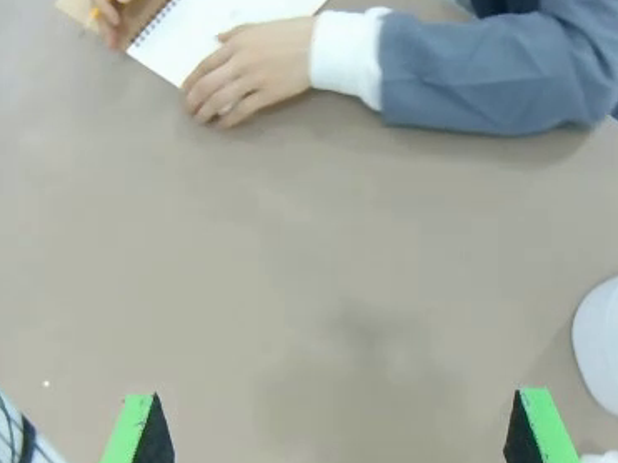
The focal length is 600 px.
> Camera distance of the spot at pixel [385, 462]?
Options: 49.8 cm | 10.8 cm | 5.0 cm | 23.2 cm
49.8 cm
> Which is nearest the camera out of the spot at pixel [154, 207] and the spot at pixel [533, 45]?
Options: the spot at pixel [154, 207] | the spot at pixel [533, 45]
the spot at pixel [533, 45]
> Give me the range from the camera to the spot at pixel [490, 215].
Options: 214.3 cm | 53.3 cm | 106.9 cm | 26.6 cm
53.3 cm
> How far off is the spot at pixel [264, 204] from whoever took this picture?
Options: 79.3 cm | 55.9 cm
55.9 cm
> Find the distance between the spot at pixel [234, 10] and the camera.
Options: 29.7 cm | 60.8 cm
60.8 cm
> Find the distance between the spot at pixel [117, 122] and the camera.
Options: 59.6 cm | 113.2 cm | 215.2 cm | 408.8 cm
59.6 cm
